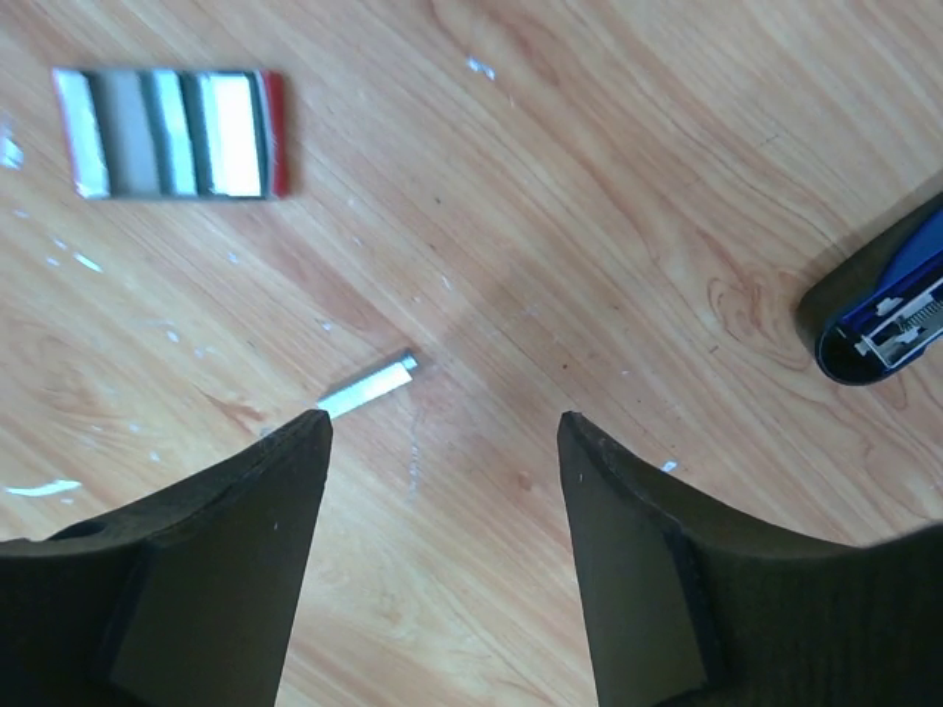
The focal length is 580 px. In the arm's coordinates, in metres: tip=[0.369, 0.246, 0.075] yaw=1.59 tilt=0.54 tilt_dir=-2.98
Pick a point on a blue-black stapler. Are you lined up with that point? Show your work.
Blue-black stapler: at (870, 320)
Spot straight below the gripper: (462, 353)
Offset right in the image ~ 0.117 m
Offset up in the image ~ 0.024 m
Image right, in the arm's axes = (cos(yaw), sin(yaw)) = (cos(1.59), sin(1.59)) = (-0.019, 1.000)
Image up, in the arm's axes = (-sin(yaw), cos(yaw)) = (-1.000, -0.019)
Move = offset right * image right + offset up * image up = 0.117 * (-0.019, 1.000) + 0.024 * (-1.000, -0.019) = (-0.026, 0.117) m
Goal = tip + move = (0.369, 0.246) + (-0.026, 0.117) = (0.343, 0.363) m
Length of the move = sqrt((-0.026)**2 + 0.117**2) = 0.120 m
Lined up (within 0.02 m)? 0.120 >= 0.02, so no
